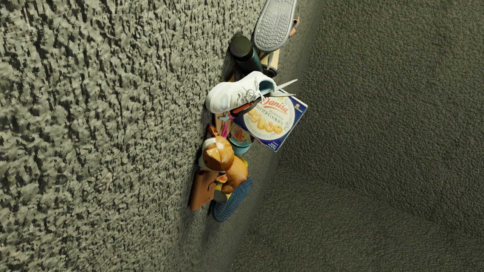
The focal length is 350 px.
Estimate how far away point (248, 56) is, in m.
1.00
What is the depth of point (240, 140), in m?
1.20
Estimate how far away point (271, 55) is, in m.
1.16
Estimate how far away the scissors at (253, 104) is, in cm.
105.8
